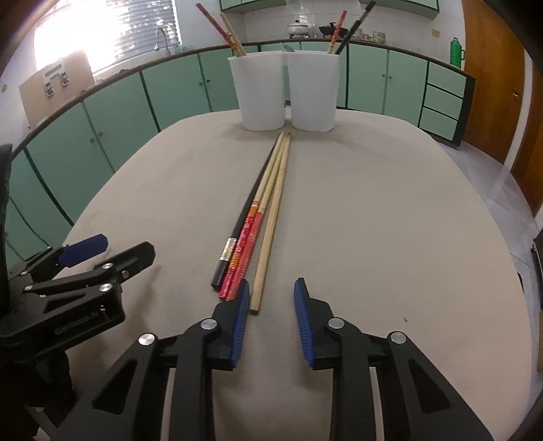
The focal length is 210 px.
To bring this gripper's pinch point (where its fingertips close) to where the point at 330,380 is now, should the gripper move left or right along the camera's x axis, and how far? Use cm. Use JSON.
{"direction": "right", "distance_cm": 3.1}

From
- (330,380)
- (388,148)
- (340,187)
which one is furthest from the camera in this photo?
(388,148)

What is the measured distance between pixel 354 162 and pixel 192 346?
23.0 cm

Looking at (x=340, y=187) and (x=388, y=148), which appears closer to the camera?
(x=340, y=187)

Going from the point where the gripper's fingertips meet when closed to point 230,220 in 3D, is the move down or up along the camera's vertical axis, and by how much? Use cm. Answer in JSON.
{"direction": "up", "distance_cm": 4.5}

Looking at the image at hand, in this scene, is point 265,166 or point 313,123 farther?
point 313,123

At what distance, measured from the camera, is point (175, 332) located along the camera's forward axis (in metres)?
0.113

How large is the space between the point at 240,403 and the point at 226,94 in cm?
201.7

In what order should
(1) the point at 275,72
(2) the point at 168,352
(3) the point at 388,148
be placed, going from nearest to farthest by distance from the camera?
(2) the point at 168,352
(1) the point at 275,72
(3) the point at 388,148

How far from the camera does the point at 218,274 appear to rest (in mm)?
134

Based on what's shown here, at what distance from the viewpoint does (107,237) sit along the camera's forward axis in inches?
6.99

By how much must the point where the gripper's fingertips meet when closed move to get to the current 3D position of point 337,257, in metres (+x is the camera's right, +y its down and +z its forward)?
(0.045, -0.018, 0.010)

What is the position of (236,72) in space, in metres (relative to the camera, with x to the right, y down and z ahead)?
(-0.048, -0.215, 0.218)

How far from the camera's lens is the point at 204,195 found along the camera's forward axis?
0.200m

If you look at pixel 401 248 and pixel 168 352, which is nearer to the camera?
pixel 168 352

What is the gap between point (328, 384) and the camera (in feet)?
0.283

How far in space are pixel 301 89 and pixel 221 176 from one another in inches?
6.42

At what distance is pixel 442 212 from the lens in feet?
0.509

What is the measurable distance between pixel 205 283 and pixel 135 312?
0.063 m

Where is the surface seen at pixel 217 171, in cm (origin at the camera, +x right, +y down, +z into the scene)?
(-6.2, -6.9, 22.7)

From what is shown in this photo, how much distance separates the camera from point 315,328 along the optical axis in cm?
7.7

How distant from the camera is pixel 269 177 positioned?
20.1cm

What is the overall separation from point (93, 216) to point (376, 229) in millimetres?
335

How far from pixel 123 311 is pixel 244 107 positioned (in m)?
0.293

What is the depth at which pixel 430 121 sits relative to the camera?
1.280 m

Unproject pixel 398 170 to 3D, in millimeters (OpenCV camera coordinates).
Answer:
(148, -71, 203)

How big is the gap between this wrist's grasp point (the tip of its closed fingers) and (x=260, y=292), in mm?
9
